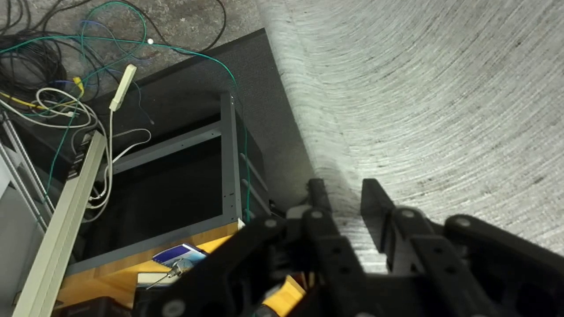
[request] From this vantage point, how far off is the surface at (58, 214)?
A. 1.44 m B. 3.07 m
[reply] A. 1.44 m
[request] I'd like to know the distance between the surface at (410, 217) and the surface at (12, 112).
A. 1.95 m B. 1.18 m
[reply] A. 1.95 m
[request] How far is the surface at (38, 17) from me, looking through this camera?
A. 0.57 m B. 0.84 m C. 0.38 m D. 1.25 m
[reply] D. 1.25 m
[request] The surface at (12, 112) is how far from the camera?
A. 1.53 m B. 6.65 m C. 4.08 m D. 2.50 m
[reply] A. 1.53 m
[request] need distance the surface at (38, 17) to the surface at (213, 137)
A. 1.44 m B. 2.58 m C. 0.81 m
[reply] C. 0.81 m
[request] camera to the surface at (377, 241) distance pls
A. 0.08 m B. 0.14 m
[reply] B. 0.14 m
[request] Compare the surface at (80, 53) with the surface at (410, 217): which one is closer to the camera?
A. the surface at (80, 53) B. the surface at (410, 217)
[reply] B. the surface at (410, 217)
